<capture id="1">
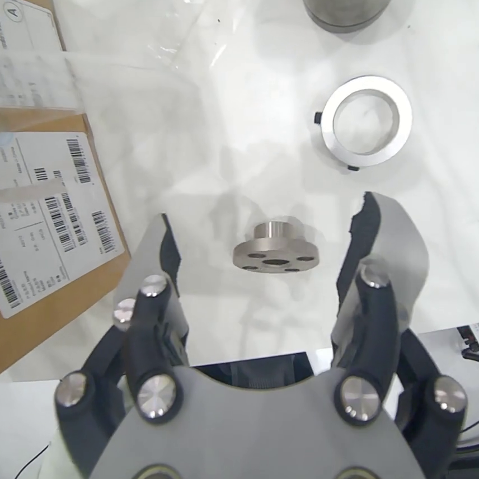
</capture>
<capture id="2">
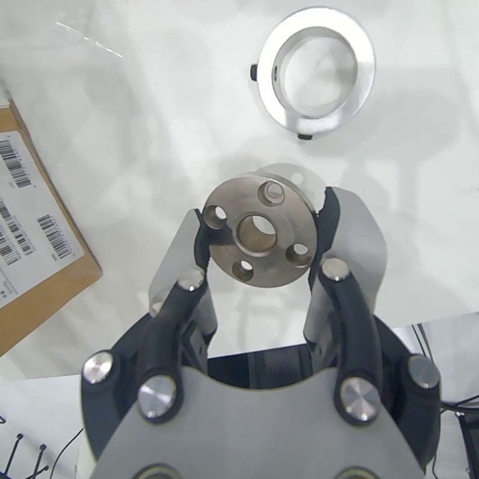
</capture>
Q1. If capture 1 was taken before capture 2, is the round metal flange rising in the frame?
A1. No

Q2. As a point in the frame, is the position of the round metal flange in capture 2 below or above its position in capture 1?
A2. Below

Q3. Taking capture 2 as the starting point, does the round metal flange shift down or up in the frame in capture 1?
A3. Up

